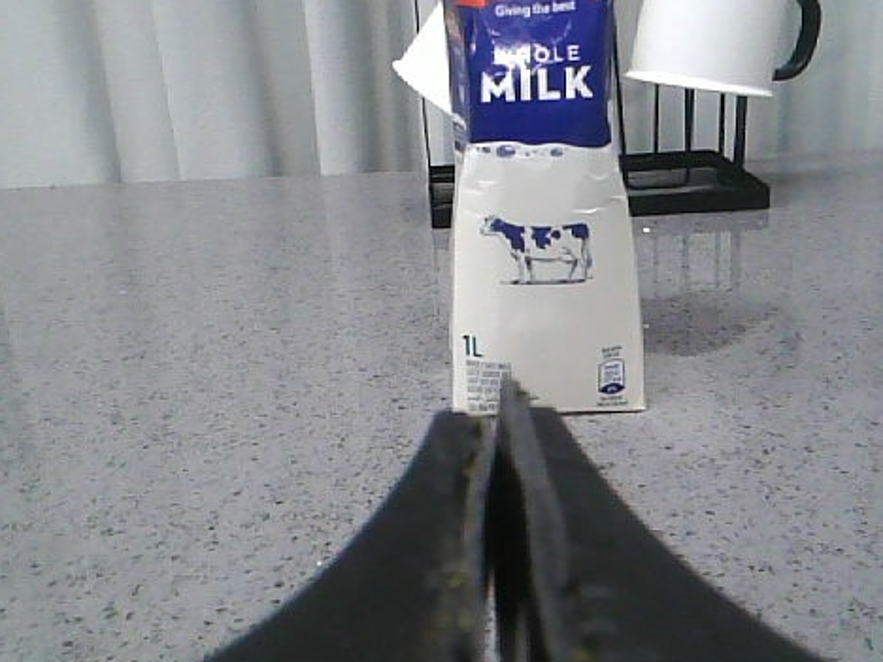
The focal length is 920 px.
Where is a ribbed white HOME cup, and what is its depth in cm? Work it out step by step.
Position in the image: (714, 0)
Edges: (644, 1), (780, 27)
Size in pixels = sqrt((780 - 644)^2 + (27 - 1)^2) = 138 px
Physical size: about 8.2 cm
Depth = focal length * physical size / size in pixels = 920 * 8.2 / 138 = 54.7 cm
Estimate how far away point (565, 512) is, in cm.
8.8
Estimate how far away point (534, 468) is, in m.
0.099
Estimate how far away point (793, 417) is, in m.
0.347
